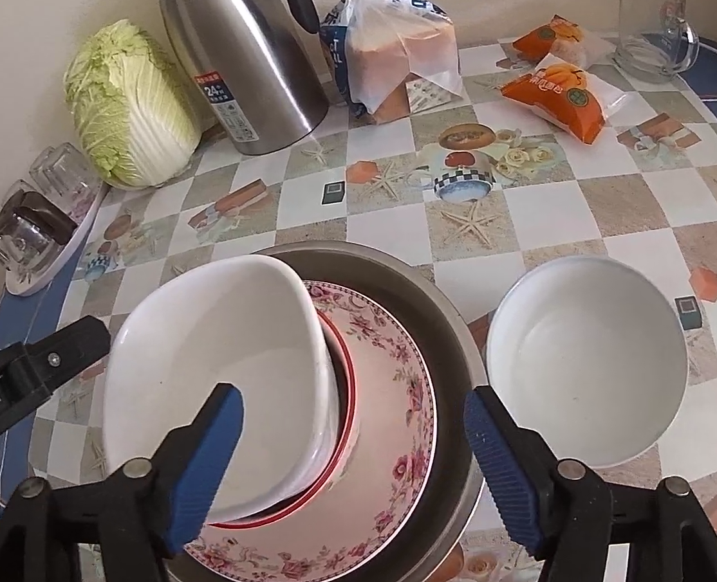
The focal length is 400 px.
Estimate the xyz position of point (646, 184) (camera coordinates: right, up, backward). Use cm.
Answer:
(23.9, 8.6, -25.5)

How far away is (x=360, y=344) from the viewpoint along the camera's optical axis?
8.98 inches

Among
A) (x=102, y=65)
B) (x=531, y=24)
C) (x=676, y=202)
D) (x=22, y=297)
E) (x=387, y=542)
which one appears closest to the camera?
(x=387, y=542)

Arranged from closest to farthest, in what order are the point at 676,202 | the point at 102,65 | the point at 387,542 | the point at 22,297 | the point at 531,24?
the point at 387,542 < the point at 676,202 < the point at 102,65 < the point at 531,24 < the point at 22,297

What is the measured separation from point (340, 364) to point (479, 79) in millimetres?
366

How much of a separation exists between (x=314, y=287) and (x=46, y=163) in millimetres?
546

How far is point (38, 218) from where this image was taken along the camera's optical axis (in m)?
0.400

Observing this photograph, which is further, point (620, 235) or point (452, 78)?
point (452, 78)

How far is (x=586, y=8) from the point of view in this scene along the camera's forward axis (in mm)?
352

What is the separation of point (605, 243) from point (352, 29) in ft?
0.889

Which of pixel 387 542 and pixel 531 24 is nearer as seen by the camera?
pixel 387 542

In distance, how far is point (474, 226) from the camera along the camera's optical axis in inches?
11.26

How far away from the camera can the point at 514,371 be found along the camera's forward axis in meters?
0.198

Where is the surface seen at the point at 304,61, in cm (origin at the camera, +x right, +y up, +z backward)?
(-5.6, 24.0, -36.1)

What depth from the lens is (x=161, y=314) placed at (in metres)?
0.174

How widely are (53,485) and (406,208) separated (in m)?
0.438

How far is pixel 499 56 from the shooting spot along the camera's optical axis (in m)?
0.388

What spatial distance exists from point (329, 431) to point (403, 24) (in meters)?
0.324

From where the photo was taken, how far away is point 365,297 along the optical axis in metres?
0.219

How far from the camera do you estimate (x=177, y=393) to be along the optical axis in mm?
184

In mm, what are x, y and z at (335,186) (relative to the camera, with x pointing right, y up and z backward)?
(-21, 93, -346)

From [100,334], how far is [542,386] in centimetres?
22.7

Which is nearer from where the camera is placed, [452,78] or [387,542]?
[387,542]
